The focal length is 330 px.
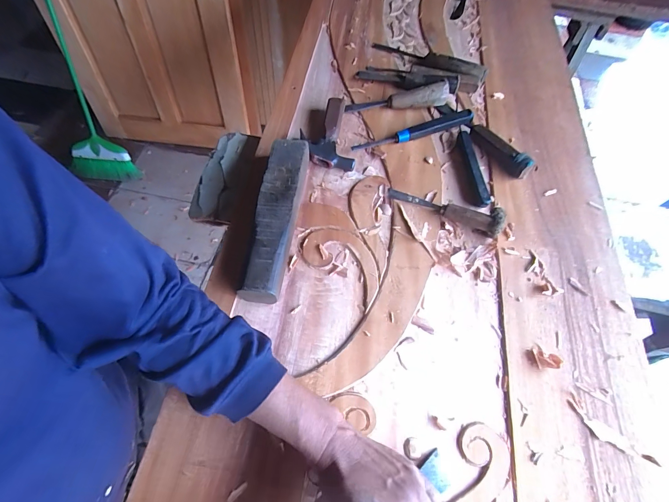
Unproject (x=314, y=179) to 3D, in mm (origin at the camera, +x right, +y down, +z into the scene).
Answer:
(-33, -119, 549)

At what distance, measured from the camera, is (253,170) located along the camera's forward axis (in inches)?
22.55

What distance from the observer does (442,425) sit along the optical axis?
38.3cm

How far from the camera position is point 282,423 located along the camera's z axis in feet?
1.065

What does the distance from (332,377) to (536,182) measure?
0.462 meters

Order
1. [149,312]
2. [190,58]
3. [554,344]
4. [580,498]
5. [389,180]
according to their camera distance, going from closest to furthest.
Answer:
[149,312] → [580,498] → [554,344] → [389,180] → [190,58]

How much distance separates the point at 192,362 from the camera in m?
0.318

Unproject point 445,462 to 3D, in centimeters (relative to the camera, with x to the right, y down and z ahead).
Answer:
(12.4, 23.5, 36.7)

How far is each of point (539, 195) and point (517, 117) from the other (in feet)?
0.604

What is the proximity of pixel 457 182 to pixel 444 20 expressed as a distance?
457 mm

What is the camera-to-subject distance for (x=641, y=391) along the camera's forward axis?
407mm

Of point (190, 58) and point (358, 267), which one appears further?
point (190, 58)

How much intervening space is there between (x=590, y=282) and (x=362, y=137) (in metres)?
0.424

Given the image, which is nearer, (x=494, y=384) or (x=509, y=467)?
(x=509, y=467)

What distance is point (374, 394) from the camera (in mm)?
401

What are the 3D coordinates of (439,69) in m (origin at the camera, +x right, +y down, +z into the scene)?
(0.210, -0.361, 0.657)

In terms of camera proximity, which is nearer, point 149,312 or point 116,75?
point 149,312

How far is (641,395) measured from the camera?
40.5 cm

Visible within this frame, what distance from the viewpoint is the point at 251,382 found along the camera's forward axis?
0.323 m

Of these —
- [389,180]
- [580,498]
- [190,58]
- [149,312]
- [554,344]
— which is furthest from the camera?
[190,58]

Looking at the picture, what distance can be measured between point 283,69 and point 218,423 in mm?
1573

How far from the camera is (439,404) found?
400mm

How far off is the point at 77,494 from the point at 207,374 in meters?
0.131
